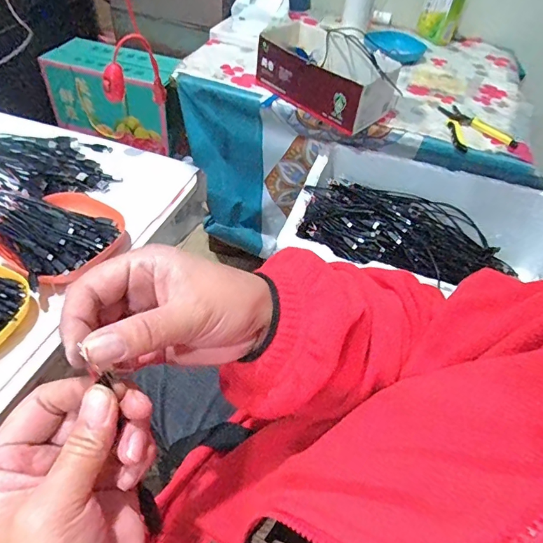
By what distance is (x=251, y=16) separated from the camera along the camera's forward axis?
0.928 metres

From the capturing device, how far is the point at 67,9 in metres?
1.090

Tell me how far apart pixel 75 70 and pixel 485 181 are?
0.938 metres

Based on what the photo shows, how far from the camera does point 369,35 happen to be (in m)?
0.954

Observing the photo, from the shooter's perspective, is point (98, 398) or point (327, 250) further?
point (327, 250)

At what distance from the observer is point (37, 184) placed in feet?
1.946

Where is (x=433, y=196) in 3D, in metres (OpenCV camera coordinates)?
(0.333, -0.155, 0.869)

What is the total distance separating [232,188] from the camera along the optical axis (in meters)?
1.009

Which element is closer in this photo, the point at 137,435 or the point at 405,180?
the point at 137,435

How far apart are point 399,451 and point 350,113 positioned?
629 mm

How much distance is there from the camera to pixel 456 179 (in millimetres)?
826

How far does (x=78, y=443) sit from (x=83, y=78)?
3.386 ft

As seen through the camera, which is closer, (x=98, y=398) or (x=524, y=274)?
(x=98, y=398)

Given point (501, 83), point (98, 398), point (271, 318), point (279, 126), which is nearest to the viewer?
point (98, 398)

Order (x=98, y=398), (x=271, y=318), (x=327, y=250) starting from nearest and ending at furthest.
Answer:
(x=98, y=398), (x=271, y=318), (x=327, y=250)

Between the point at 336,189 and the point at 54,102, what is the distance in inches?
30.14

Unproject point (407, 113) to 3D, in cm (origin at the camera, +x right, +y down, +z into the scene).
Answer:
(26.3, -30.6, 81.8)

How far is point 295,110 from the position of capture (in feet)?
2.647

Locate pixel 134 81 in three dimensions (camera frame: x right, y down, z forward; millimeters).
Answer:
(-317, -440, 977)

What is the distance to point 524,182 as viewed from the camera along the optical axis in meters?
0.784

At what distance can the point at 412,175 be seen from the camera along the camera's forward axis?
0.852m

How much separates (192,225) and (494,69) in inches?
34.00

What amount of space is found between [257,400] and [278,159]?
72.4 cm
